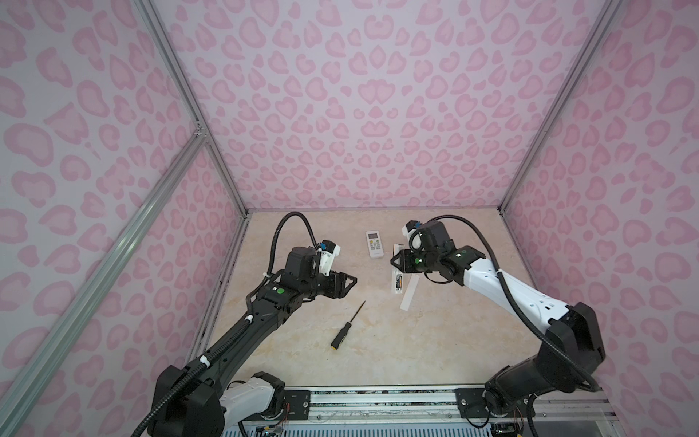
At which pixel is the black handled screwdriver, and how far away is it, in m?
(341, 336), 0.853 m
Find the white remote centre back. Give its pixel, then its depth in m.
(374, 241), 1.100 m
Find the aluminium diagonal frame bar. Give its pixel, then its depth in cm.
(172, 173), 77.5 cm
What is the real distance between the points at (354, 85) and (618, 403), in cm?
117.6
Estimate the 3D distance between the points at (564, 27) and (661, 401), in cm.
97.6
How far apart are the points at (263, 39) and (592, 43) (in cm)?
91.8
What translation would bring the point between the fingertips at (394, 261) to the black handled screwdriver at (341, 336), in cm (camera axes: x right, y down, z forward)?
-16.4, 23.6, 0.8
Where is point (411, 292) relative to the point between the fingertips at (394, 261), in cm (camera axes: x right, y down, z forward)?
7.6, 12.5, 12.1
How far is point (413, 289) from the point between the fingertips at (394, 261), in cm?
19.1
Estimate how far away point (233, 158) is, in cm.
105.5
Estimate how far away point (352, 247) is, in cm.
111.2
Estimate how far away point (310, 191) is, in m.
1.184
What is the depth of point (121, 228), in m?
0.642
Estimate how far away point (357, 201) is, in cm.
123.0
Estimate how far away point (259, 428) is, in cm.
72.4
